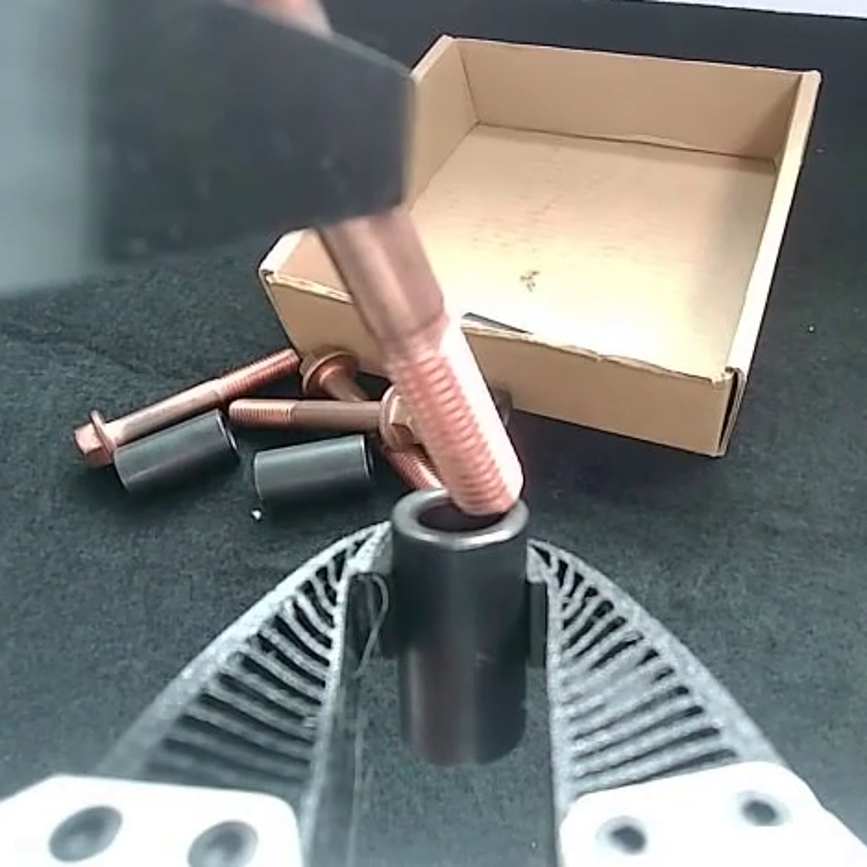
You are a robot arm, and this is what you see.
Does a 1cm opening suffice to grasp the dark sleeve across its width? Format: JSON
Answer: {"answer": false}
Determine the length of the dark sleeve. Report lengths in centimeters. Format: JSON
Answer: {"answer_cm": 3.8}
